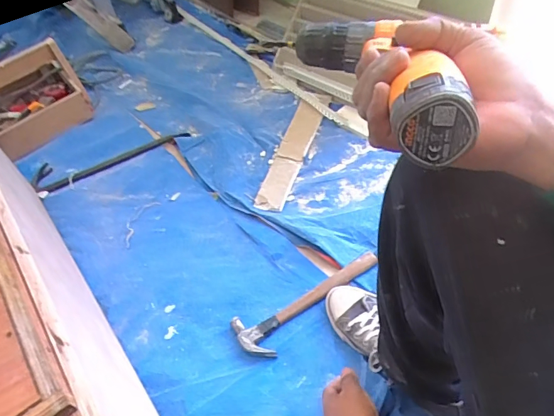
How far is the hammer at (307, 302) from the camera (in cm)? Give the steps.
Edges: (233, 330), (377, 260)
Real size parallel to the image plane ~ 31.1 cm
Size in the image = sqrt((377 - 233)**2 + (330 - 260)**2) = 160 px
Focal length ~ 430 px
Depth = focal length * real size / size in the image = 430 * 31.1 / 160 = 83.6 cm
